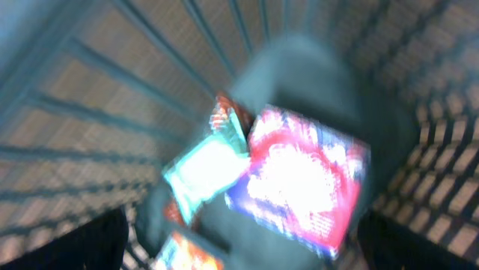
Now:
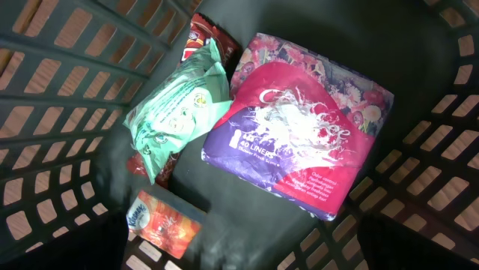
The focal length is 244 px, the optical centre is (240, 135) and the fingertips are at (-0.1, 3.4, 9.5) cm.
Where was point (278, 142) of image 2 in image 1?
[285, 190]
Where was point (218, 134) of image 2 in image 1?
[239, 184]
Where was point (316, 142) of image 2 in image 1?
[315, 188]
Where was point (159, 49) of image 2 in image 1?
[192, 120]
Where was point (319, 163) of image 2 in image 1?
[319, 206]
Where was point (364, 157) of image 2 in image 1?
[355, 199]
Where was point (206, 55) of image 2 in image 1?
[230, 126]
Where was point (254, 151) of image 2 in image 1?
[267, 197]
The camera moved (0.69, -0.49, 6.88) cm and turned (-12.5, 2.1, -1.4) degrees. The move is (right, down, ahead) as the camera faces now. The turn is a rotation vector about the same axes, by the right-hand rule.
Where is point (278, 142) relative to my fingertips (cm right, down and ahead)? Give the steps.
Match in image 1: (285, 190)
Lens distortion: small
Corrected for the turn = (285, 190) rotated by (12.5, -2.1, 1.4) degrees = (274, 137)
Shift in y = 137 - 142 = -5 px, too small to triangulate
Depth ≈ 20.2 cm
Right of the camera = (x - centre x) × depth / focal length = (278 - 240) × 20.2 / 244 = 3.1 cm
Down from the camera = (y - centre y) × depth / focal length = (142 - 135) × 20.2 / 244 = 0.6 cm
From the fingertips = (right, down, depth) - fingertips = (3.1, 0.6, 20.2) - (-0.1, 3.4, 9.5) = (3.2, -2.8, 10.7) cm
Between the fingers? no
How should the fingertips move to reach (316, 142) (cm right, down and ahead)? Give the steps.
Match in image 1: (315, 188)
Lens distortion: small
Corrected for the turn = (315, 188) rotated by (12.5, -2.1, 1.4) degrees = (303, 135)
Shift in x = 303 - 316 = -13 px
Pixels from centre = 303 - 240 = 63 px
Depth = (focal length × move right - pixels from centre × move ahead) / shift = (244 × 0.69 - 63 × 6.88) / (-13) = (168.36 - 433.44) / (-13) = -265.08 / (-13) = 20.4 cm
Right of the camera = (x - centre x) × depth / focal length = (316 - 240) × 20.4 / 244 = 6.4 cm
Down from the camera = (y - centre y) × depth / focal length = (142 - 135) × 20.4 / 244 = 0.6 cm
From the fingertips = (right, down, depth) - fingertips = (6.4, 0.6, 20.4) - (-0.1, 3.4, 9.5) = (6.5, -2.8, 10.9) cm
Between the fingers? no
